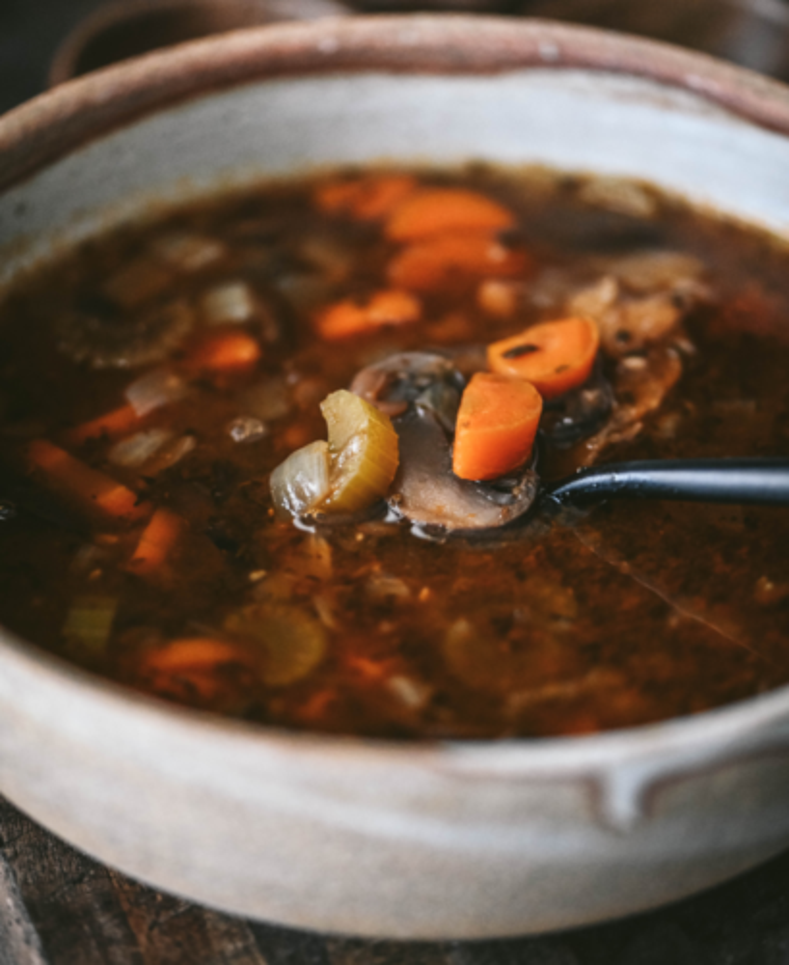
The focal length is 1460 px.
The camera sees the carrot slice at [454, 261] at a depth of 346 millimetres.
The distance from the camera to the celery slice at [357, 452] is 271 millimetres.
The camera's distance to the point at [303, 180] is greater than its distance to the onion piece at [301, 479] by 90 millimetres.
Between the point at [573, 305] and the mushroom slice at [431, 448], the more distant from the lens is the point at [573, 305].
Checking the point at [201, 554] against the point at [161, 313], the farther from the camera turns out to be the point at [161, 313].
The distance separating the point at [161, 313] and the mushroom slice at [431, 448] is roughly 78 millimetres.
